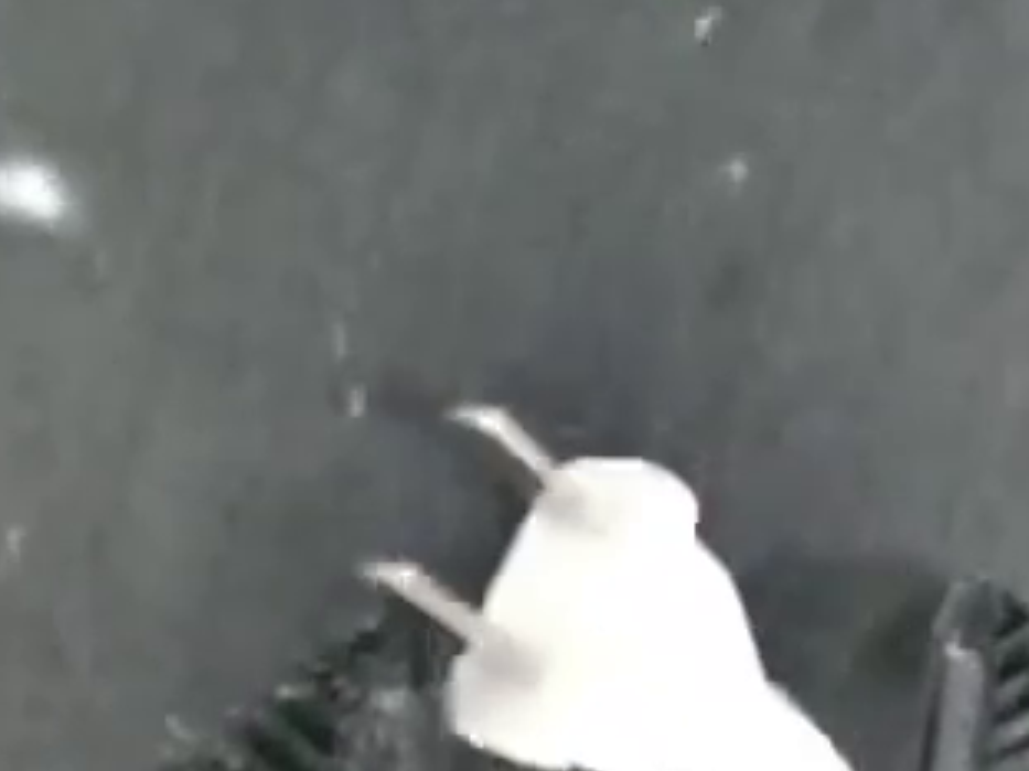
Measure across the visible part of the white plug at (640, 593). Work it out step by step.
True span ≈ 2.4 cm
Endpoints: (578, 769), (680, 482)
Apparent span = √((680 - 578)² + (769 - 482)²) = 305 px
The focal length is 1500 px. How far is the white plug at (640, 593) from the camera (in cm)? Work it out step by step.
Distance from the camera = focal length × true span / apparent span = 1500 × 2.4 / 305 = 11.8 cm
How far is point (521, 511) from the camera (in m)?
0.123
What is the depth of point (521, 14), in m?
0.103
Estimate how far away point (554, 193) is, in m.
0.110
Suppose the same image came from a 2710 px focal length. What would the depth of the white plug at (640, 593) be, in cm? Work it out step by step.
Distance from the camera = focal length × true span / apparent span = 2710 × 2.4 / 305 = 21.3 cm
